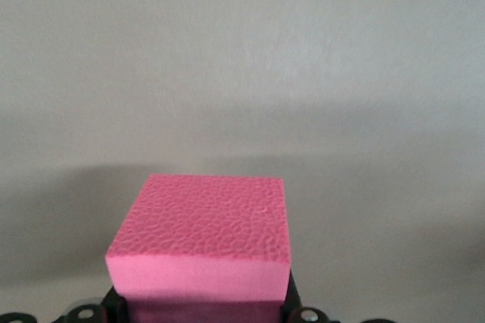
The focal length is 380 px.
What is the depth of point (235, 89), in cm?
27.6
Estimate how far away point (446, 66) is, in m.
0.33
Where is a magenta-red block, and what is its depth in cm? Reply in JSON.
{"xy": [200, 255], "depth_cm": 11.8}
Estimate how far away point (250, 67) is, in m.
0.28
